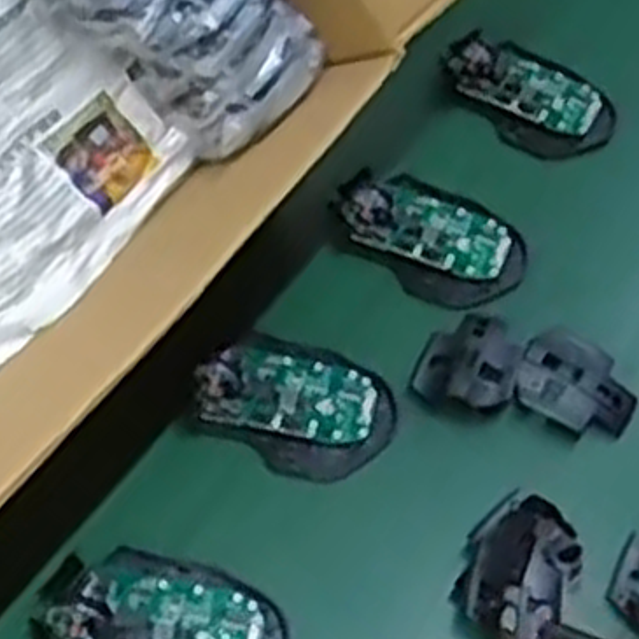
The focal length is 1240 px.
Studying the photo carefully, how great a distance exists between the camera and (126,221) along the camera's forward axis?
62.4 centimetres

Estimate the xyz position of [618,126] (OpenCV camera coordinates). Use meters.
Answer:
(0.190, -0.122, 0.773)

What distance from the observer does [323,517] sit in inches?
24.82

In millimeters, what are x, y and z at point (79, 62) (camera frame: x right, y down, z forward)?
(-117, -126, 607)

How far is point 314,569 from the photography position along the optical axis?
0.616 metres

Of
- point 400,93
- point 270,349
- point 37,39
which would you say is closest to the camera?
point 37,39

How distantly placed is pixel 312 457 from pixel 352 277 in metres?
0.116

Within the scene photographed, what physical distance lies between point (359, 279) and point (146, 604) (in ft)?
0.720

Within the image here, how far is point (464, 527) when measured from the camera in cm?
63.5

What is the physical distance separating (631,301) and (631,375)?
0.047 metres

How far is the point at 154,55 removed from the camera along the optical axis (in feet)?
1.916

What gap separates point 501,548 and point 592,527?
63 millimetres

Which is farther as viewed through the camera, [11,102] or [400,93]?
[400,93]

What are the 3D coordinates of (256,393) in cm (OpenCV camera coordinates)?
(-3.3, 3.9, 65.6)

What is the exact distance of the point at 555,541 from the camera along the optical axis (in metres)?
0.616

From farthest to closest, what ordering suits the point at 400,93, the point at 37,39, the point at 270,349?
the point at 400,93, the point at 270,349, the point at 37,39

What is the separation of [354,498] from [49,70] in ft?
0.858

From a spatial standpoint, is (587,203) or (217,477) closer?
(217,477)

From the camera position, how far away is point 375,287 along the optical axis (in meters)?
0.706

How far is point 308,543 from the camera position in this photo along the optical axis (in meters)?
0.624

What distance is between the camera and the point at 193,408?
2.151 feet

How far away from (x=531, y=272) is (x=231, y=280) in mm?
175

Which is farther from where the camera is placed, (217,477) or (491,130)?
(491,130)
